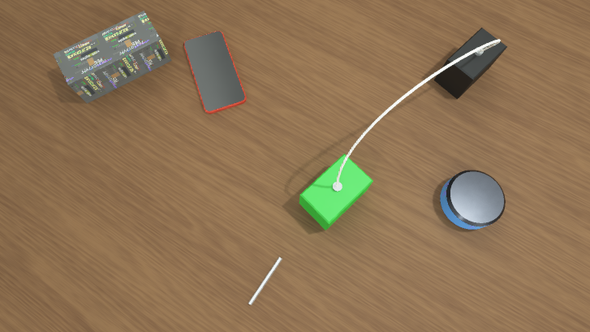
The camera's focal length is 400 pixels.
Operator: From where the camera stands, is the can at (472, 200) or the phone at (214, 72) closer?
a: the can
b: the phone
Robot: a
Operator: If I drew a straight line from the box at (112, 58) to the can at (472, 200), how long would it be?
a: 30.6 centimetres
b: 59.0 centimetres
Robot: b
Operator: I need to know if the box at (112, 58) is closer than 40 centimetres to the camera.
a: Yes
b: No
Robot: b
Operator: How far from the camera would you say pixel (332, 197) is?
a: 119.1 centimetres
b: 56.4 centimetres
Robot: b
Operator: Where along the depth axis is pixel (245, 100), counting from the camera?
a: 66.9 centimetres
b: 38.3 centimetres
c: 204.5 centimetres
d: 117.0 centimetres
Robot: a
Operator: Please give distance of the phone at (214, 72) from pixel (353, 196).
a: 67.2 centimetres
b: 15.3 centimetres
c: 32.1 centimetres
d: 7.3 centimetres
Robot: c
